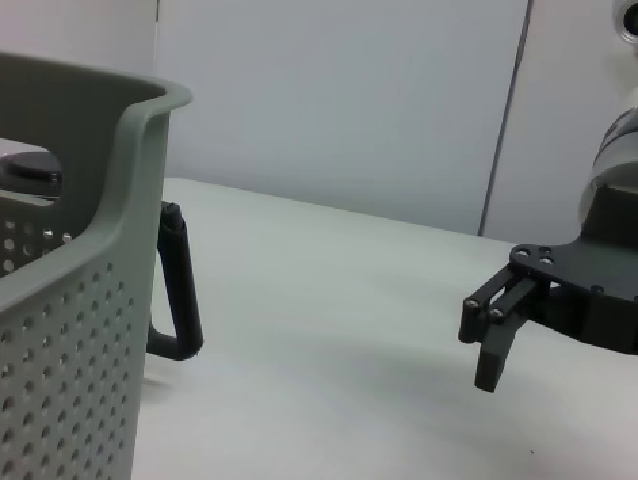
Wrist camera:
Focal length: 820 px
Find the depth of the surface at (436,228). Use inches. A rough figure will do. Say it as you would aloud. thirty-five inches
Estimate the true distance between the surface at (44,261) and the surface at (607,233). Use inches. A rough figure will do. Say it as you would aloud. eleven inches
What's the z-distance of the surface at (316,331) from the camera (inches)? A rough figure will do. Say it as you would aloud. twenty-three inches
